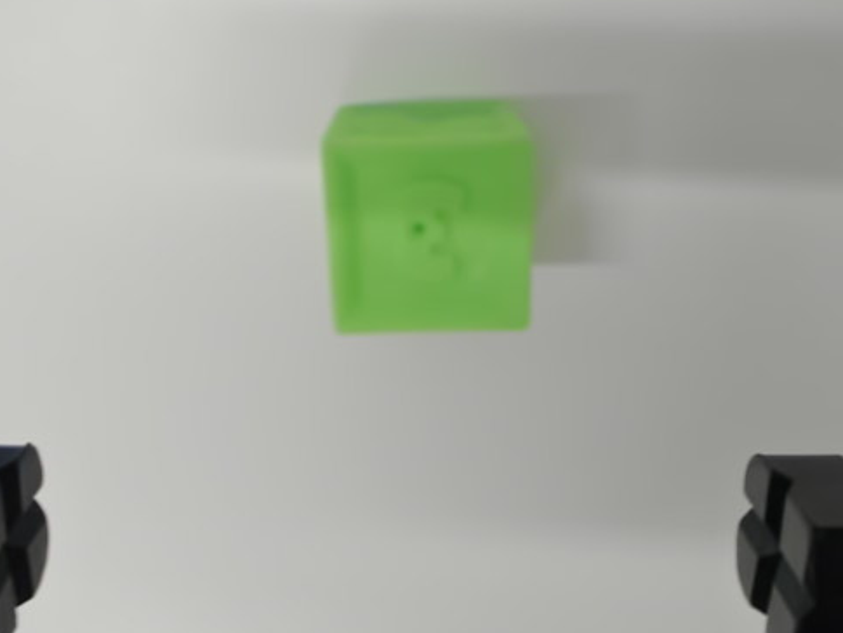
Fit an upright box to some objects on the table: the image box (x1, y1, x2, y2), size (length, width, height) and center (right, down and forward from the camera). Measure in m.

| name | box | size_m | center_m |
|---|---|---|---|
| green block | [323, 101, 535, 332] | [0.056, 0.052, 0.052] | [0.002, -0.031, 0.251] |

